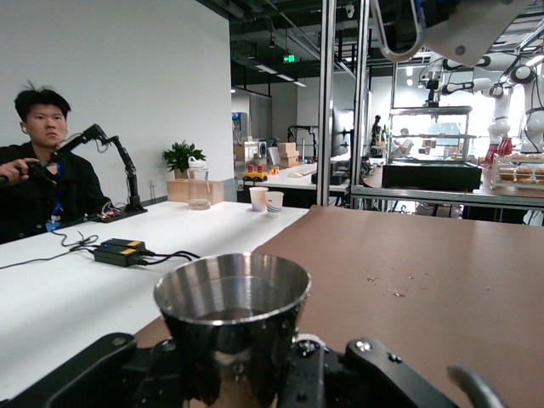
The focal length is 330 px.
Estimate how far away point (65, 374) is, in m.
0.09
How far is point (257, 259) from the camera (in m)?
0.13
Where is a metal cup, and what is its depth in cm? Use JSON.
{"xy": [231, 306], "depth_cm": 12.6}
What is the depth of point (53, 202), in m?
1.45
